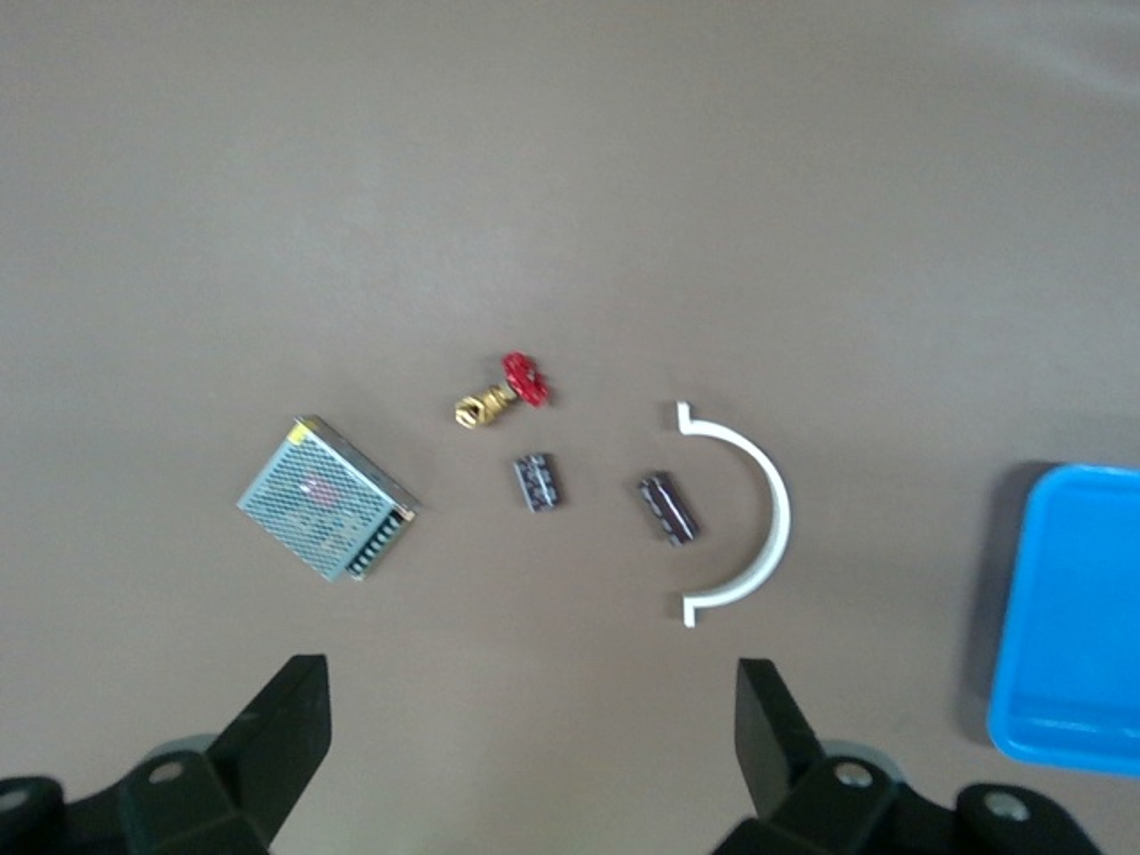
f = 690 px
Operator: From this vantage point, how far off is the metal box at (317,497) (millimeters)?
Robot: Close to 613 millimeters.
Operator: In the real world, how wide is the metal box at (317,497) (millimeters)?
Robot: roughly 129 millimeters
